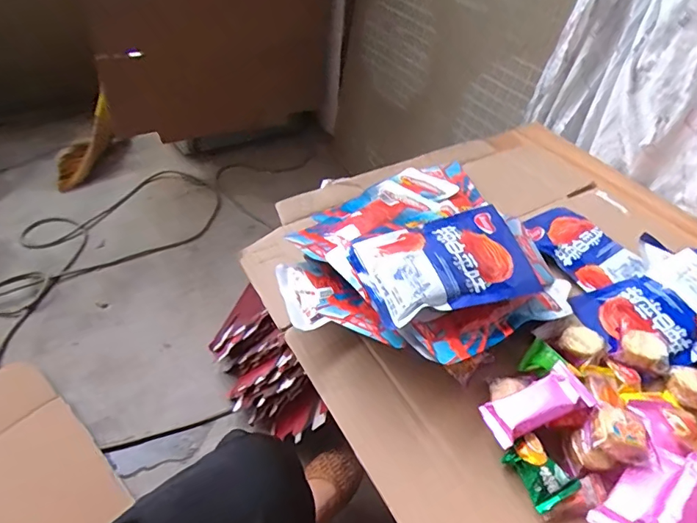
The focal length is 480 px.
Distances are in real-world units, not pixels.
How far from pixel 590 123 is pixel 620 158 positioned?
89mm

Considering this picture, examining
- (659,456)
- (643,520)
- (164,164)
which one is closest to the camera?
(643,520)

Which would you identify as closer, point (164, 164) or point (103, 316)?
point (103, 316)

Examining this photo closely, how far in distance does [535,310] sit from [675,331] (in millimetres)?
153

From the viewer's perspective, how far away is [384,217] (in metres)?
0.63

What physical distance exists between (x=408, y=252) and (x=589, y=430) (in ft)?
0.75

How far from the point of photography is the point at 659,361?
476mm

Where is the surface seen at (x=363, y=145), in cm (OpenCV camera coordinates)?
(4.9, -36.9, 151.5)

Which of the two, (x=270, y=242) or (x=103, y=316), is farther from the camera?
(x=103, y=316)

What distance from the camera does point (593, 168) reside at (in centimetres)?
77.9

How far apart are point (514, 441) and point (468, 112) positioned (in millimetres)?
806

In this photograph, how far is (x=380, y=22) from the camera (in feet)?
4.16

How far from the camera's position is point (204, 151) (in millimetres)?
1563

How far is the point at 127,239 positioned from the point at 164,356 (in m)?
0.47

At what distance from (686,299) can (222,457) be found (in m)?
0.51

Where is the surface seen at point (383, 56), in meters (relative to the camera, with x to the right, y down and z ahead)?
(0.098, -0.583, 1.354)

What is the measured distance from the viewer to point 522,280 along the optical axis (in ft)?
1.65

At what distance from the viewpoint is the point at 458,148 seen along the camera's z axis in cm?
76.5

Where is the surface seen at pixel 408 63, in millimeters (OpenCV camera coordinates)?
(177, -581, 1395)

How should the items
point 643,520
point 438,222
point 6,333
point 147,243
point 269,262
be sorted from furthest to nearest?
1. point 147,243
2. point 6,333
3. point 269,262
4. point 438,222
5. point 643,520

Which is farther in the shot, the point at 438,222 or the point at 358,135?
the point at 358,135

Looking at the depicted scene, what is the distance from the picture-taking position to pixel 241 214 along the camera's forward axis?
1.35 meters

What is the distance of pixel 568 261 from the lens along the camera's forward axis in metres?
0.60
